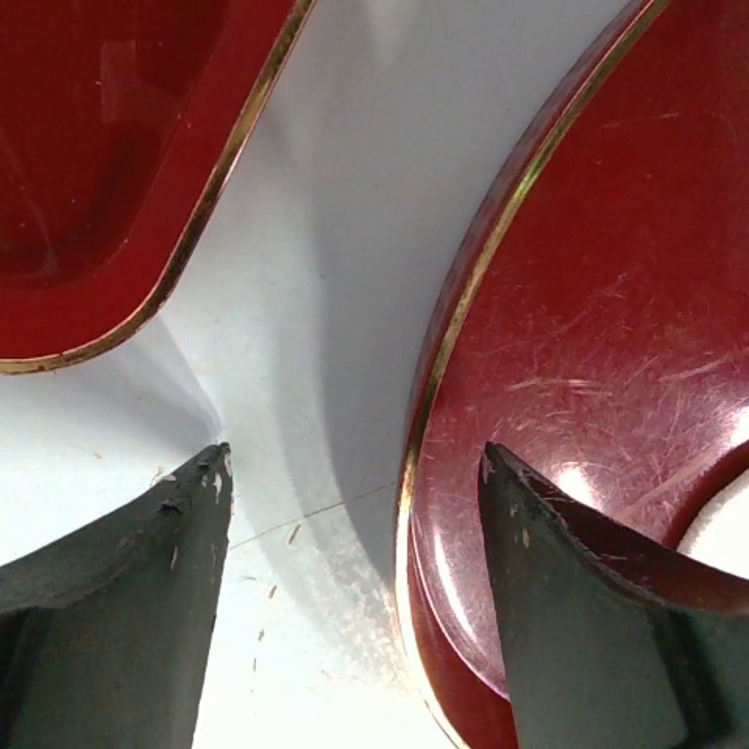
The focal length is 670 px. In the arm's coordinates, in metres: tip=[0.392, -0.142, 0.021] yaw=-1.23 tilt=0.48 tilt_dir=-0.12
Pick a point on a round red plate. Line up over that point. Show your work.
Round red plate: at (734, 273)
Where the gripper would land: (345, 441)
Offset right in the picture ≈ 0.095 m
Offset up in the picture ≈ 0.034 m
Picture right, in the arm's axes = (cos(yaw), sin(yaw)) = (cos(-1.23), sin(-1.23)) = (0.334, -0.942)
Picture up, in the arm's axes = (-sin(yaw), cos(yaw)) = (0.942, 0.334)
Move = offset right × picture right + offset up × picture up = 0.095 × (0.334, -0.942) + 0.034 × (0.942, 0.334) = (0.064, -0.078) m
Target = tip + move = (0.392, -0.142) + (0.064, -0.078) = (0.456, -0.220) m
Distance to move = √(0.064² + (-0.078)²) = 0.101 m
Already lined up (within 0.02 m)? 0.101 ≥ 0.02, so no
